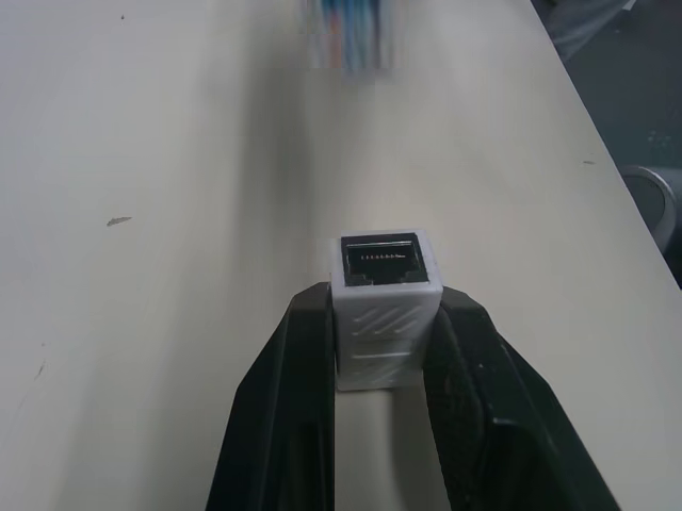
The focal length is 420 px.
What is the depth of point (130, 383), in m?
0.10
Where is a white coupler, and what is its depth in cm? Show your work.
Location: (387, 302)
Endpoints: (334, 313), (438, 308)
Size in the image = √((438 - 334)² + (313 - 308)²) = 104 px
Physical size ≈ 2.0 cm
Distance from the camera = focal length × physical size / size in the image = 420 × 2.0 / 104 = 8.1 cm
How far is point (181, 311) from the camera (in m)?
0.11
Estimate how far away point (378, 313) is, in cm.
8.0
